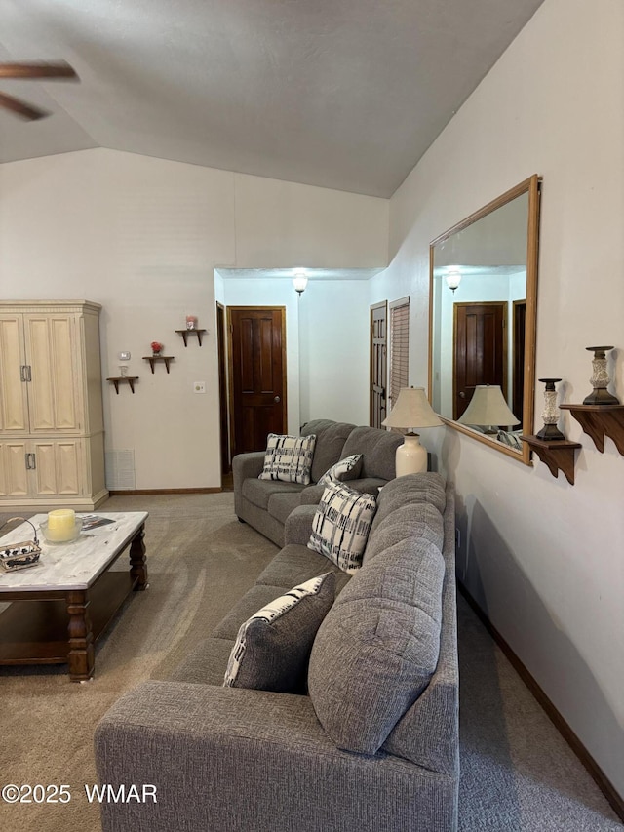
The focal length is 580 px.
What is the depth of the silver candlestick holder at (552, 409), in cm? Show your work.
Opposite edges: (548, 378), (550, 440)
Physical size ~ 23.0 cm
Apparent size = sqrt((550 - 548)**2 + (440 - 378)**2) = 62 px
Distance from the camera = focal length * physical size / apparent size = 580 * 23.0 / 62 = 215.2 cm
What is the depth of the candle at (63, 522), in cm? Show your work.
Opposite edges: (46, 521), (76, 521)
Physical size ~ 15.4 cm
Apparent size = 76 - 46 = 30 px
Distance from the camera = focal length * physical size / apparent size = 580 * 15.4 / 30 = 297.7 cm
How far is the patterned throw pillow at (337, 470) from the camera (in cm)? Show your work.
Opposite edges: (317, 482), (361, 465)
Physical size ~ 30.5 cm
Apparent size = sqrt((361 - 317)**2 + (482 - 465)**2) = 47 px
Distance from the camera = focal length * physical size / apparent size = 580 * 30.5 / 47 = 376.4 cm
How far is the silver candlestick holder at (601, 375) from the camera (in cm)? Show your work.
Opposite edges: (601, 346), (601, 405)
Physical size ~ 18.3 cm
Apparent size = 405 - 346 = 59 px
Distance from the camera = focal length * physical size / apparent size = 580 * 18.3 / 59 = 179.9 cm
